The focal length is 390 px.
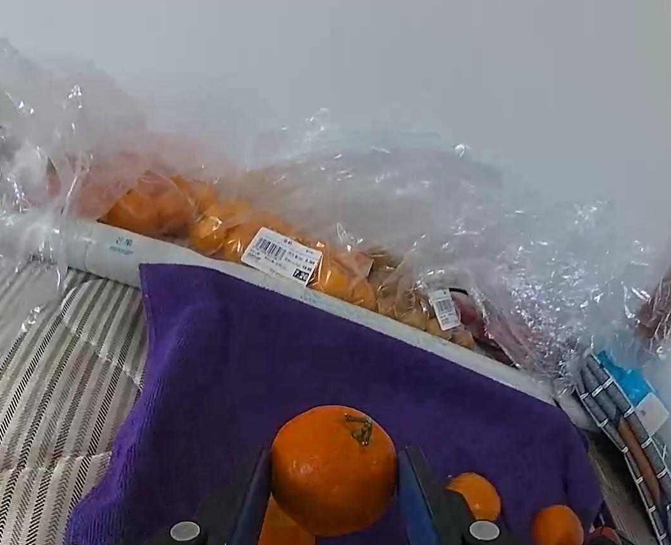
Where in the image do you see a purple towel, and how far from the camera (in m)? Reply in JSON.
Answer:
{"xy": [313, 360], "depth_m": 0.241}

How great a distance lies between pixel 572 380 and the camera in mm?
329

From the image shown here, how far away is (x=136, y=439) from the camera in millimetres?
122

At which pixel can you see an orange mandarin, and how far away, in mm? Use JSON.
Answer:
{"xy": [332, 467], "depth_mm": 98}

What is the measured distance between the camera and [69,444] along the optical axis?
0.443ft

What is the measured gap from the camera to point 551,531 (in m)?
0.180

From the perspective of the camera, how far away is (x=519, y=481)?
23.7cm

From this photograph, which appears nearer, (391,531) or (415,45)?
(391,531)

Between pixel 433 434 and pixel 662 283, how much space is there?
0.298 metres

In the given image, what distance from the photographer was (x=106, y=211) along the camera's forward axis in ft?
0.757

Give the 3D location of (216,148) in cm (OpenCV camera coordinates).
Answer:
(-10.8, -12.0, 34.3)

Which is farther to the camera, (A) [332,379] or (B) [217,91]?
(B) [217,91]

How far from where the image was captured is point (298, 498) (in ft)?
0.315

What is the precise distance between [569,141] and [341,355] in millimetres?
383

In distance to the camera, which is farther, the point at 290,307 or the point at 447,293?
the point at 447,293

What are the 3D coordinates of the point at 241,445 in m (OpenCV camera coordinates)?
(-0.046, 0.083, 0.173)

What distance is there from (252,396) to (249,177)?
211 mm

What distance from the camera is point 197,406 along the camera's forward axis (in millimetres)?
165

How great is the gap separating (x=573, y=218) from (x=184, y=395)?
357mm
